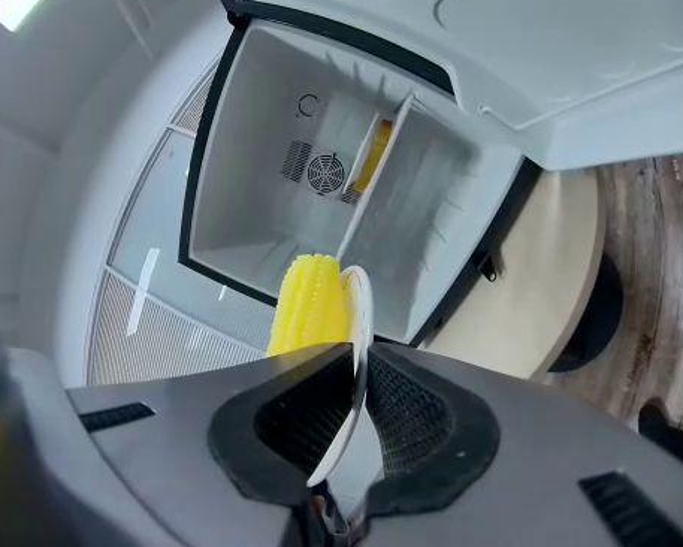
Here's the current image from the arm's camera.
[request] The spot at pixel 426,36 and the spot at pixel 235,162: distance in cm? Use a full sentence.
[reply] The spot at pixel 426,36 and the spot at pixel 235,162 are 32.7 centimeters apart.
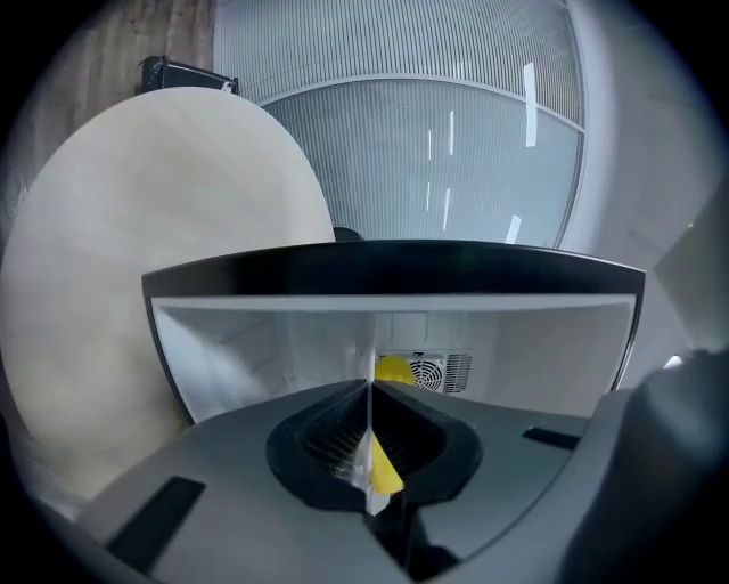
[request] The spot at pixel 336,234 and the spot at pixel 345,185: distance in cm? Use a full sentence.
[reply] The spot at pixel 336,234 and the spot at pixel 345,185 are 35.8 centimeters apart.
